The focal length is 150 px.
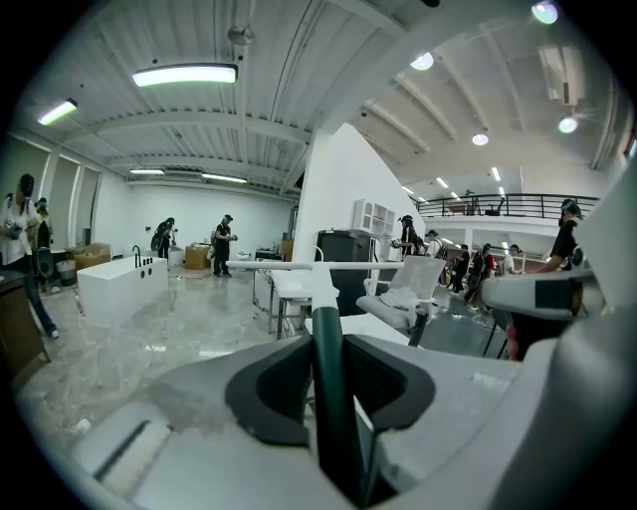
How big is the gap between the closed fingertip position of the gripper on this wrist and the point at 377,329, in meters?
0.70

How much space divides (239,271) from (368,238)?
406.6 cm

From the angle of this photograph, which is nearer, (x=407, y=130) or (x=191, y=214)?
(x=191, y=214)

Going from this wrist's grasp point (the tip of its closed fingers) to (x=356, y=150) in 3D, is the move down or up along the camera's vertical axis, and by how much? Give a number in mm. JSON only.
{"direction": "up", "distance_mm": 2330}

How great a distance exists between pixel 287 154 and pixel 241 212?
7.691 ft

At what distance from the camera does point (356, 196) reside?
2911mm

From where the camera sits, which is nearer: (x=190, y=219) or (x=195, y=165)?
(x=195, y=165)

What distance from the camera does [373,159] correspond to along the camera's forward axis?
9.750 feet

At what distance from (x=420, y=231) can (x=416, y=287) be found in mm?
3797

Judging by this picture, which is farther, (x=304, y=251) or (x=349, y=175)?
(x=349, y=175)

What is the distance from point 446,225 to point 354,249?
18.097ft

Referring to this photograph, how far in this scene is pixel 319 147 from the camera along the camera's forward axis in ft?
5.39

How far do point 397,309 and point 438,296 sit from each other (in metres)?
3.58

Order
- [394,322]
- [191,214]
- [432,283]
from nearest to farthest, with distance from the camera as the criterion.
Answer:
[394,322] → [432,283] → [191,214]

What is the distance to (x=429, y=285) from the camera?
102.0 cm

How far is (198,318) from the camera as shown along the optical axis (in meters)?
1.55

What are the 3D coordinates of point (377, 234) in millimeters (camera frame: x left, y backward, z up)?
(-1210, -3110, 508)

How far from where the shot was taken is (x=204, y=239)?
148.00 inches

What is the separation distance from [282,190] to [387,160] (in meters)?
5.54

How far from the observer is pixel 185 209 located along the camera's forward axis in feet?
10.89

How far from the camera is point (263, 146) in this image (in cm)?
239.4

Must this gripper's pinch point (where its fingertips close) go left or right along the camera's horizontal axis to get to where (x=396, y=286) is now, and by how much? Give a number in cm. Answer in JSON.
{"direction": "right", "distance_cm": 69.2}

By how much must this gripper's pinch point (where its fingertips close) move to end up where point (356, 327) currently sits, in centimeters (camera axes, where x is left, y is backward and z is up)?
(-16.8, -59.5, -29.5)

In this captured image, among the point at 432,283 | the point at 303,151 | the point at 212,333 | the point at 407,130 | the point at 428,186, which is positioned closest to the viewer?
the point at 432,283

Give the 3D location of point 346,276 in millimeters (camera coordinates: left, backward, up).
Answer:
(-255, -1501, -187)

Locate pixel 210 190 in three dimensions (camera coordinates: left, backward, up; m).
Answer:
(3.227, -3.558, 1.958)

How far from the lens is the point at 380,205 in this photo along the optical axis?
2996 mm
